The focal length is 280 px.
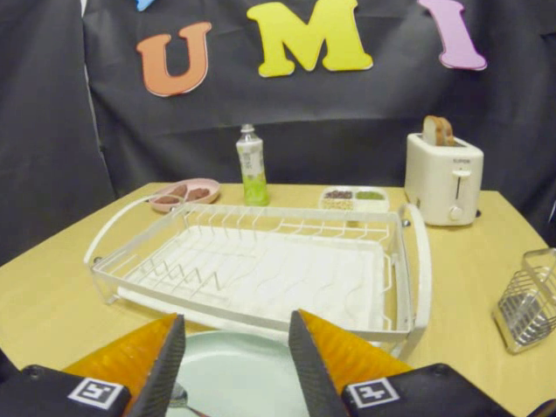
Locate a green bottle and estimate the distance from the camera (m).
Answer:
(251,166), 0.640 m

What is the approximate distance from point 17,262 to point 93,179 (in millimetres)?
611

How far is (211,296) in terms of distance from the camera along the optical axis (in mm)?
341

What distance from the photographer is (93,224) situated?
0.648 metres

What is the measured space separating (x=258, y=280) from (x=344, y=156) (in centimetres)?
58.0

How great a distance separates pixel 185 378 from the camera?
214 millimetres

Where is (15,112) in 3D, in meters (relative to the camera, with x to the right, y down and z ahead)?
(-0.848, -0.374, 0.558)

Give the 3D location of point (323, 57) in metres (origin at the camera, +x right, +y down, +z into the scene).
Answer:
(0.153, -0.511, 0.716)

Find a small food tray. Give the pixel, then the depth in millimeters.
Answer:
[354, 198], 691 millimeters

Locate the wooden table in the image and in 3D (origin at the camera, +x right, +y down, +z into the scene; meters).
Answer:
(40,305), at (-0.372, 0.184, 0.302)

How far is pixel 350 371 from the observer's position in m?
0.086

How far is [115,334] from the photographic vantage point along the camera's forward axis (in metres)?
0.275

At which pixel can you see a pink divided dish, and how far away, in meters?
[186, 195], 0.770 meters

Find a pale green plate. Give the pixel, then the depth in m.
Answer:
[241,401], 0.190 m

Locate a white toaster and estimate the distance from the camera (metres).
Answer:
[443, 178], 0.459 metres

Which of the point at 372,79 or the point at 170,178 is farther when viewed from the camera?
the point at 170,178

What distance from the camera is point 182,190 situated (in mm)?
801

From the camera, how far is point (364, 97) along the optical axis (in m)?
0.741

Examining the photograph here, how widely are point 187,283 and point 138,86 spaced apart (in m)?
0.892

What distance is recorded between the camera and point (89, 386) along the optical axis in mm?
54

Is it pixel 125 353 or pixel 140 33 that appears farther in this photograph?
pixel 140 33

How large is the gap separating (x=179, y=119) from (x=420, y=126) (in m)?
0.790

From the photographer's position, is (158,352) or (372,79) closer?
(158,352)
